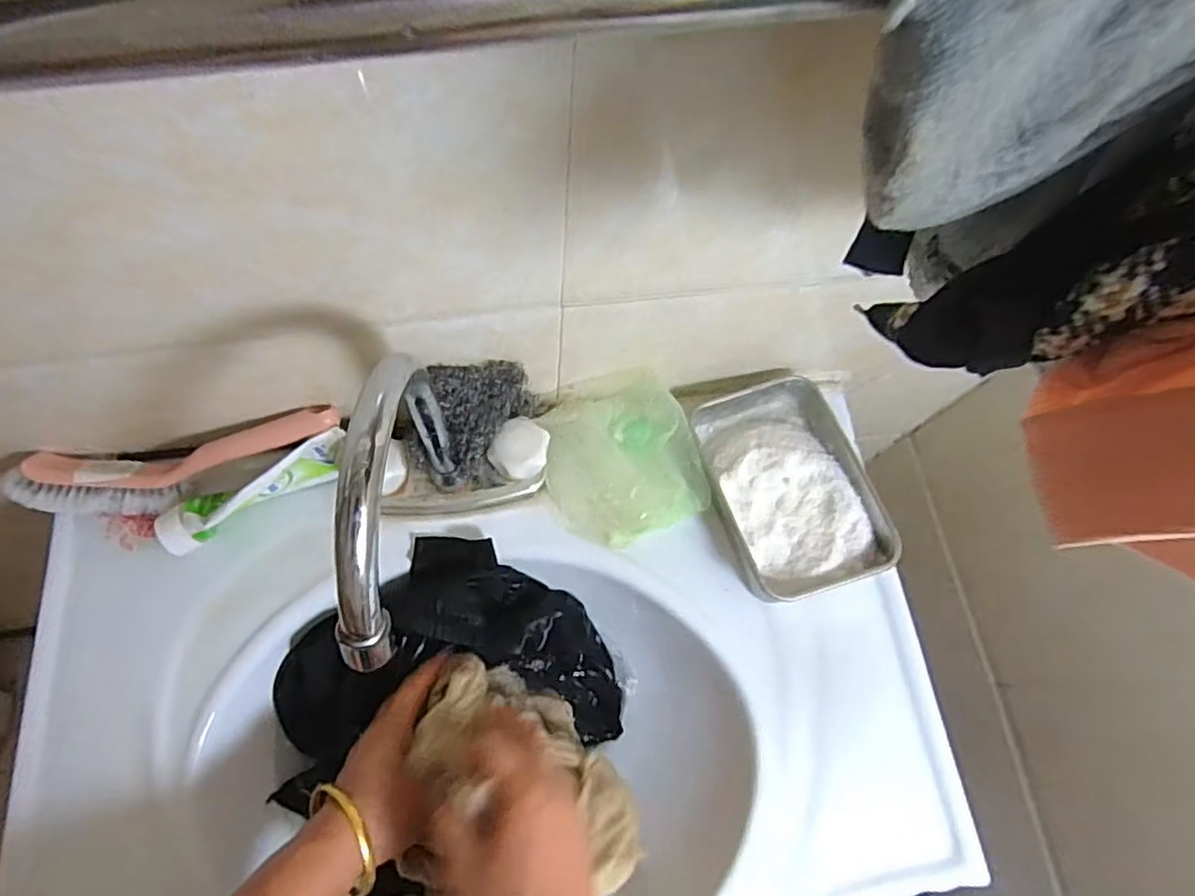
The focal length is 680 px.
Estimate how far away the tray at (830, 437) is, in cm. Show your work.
Edge pixels: (753, 384), (832, 587)
Physical span ≈ 15.4 cm
Span in the image = sqrt((832 - 753)^2 + (587 - 384)^2) = 218 px
Depth = focal length * physical span / span in the image = 680 * 15.4 / 218 = 48.0 cm
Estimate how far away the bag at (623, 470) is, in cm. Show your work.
Edge pixels: (587, 380), (651, 533)
Physical span ≈ 12.0 cm
Span in the image = sqrt((651 - 587)^2 + (533 - 380)^2) = 166 px
Depth = focal length * physical span / span in the image = 680 * 12.0 / 166 = 49.2 cm
